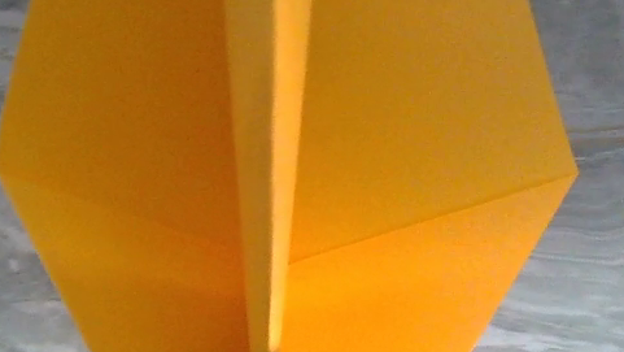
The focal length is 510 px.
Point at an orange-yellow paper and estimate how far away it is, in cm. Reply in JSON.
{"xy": [313, 125], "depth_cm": 7.2}
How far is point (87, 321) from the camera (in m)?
0.08
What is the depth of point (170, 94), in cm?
7.2
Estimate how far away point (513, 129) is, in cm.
7.5
